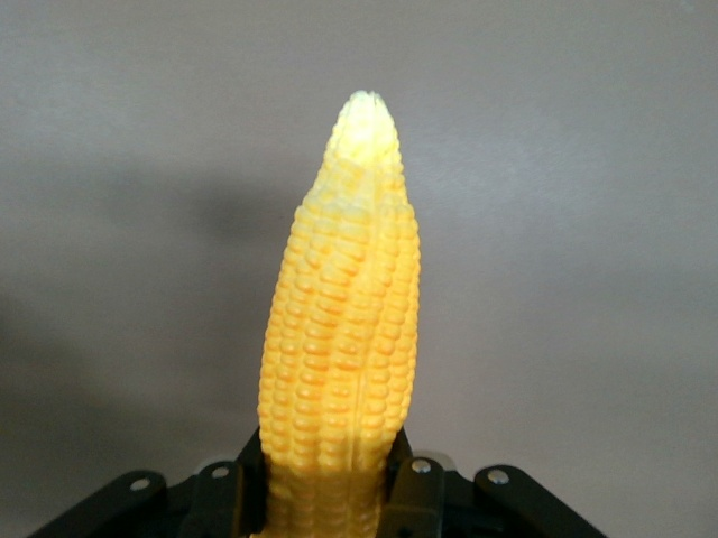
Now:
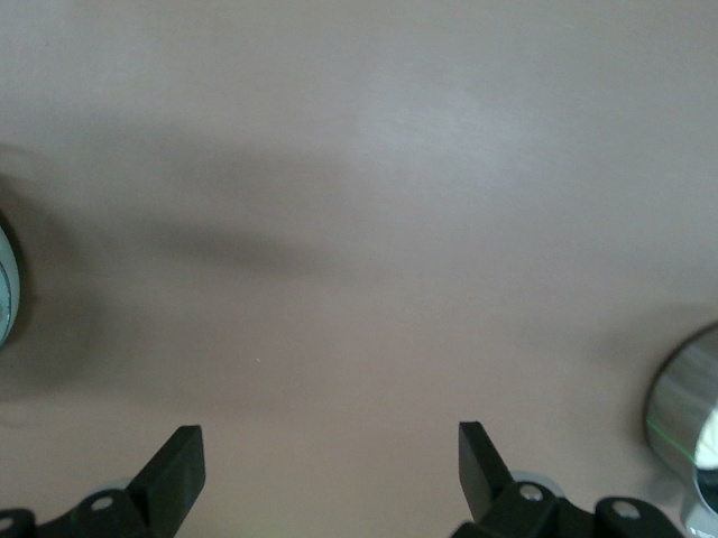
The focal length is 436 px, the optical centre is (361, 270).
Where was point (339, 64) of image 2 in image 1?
[351, 80]
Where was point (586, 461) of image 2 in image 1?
out of view
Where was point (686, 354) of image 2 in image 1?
out of view
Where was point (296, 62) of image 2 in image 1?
[291, 81]
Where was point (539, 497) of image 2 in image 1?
on the gripper
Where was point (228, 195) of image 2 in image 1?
[203, 269]
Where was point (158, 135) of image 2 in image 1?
[105, 190]
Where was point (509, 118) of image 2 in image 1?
[600, 142]
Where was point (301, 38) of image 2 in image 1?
[296, 48]
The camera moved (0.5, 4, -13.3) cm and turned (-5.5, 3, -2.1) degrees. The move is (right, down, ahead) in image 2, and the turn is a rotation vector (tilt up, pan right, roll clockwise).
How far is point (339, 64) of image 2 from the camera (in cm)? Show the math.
Match in image 1: (351, 80)
Lens distortion: small
Without the rotation = (351, 80) rotated by (5.5, -3, 2.1) degrees = (335, 27)
Shift in y = 27 - 64 = -37 px
Pixels from centre = 27 - 270 = -243 px
Depth = (focal length * move down - pixels from centre * move ahead) / shift = (436 * 4 - (-243) * (-13.3)) / (-37) = (1744 - 3231.9) / (-37) = -1487.9 / (-37) = 40.2 cm
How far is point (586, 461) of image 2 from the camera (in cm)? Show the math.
Match in image 1: out of view, so can't triangulate
Depth: about 54.3 cm
